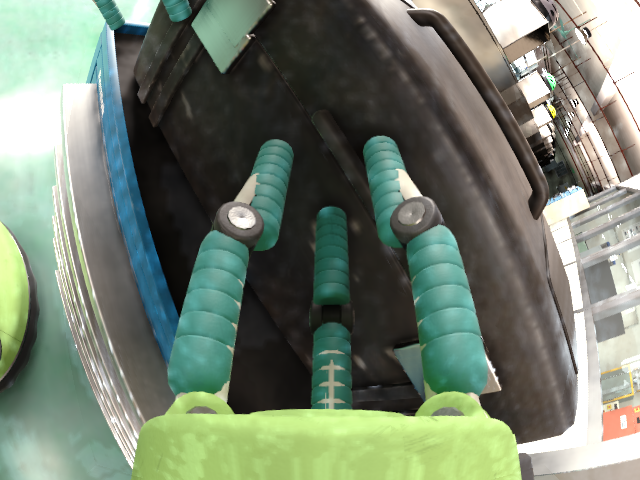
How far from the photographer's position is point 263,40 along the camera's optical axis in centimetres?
14.5

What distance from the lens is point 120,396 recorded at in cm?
24.1

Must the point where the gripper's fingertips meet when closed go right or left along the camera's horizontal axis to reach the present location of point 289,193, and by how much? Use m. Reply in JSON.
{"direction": "left", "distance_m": 0.020}

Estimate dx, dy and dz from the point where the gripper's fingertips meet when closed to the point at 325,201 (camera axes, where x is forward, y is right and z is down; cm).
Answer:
(3.7, -0.1, -0.1)

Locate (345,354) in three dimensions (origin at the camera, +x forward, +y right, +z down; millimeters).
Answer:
(112, 9, 40)

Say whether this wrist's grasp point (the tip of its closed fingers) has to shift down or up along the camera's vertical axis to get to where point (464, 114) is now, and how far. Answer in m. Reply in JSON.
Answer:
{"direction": "up", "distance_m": 0.043}

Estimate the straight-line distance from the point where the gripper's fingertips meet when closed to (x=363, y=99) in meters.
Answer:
0.045

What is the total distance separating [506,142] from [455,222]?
16.8cm

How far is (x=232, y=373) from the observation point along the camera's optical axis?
20.4 centimetres

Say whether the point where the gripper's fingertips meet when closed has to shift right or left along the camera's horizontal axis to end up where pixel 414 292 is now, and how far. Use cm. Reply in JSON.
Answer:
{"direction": "right", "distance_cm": 1.9}

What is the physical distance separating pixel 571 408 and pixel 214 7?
0.302 m

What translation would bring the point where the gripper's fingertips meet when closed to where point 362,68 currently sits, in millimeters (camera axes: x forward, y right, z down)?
(-1, 14, -55)

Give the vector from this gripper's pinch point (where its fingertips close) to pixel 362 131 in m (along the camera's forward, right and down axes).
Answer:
(0.011, 0.015, -0.029)

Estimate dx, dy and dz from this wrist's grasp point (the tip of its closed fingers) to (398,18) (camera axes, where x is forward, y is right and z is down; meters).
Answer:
(0.016, 0.038, -0.098)

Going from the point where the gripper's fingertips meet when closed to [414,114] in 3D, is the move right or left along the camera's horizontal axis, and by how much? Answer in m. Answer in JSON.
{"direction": "right", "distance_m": 0.035}

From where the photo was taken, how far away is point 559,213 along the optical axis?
3.718m

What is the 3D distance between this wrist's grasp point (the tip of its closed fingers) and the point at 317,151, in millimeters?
37

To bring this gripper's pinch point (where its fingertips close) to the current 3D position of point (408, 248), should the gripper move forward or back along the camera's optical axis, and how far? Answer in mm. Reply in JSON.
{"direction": "back", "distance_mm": 45}

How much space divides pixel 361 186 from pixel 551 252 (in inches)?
6.26

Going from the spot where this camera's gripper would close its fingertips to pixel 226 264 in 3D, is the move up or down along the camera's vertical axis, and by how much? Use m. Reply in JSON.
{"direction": "down", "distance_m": 0.025}
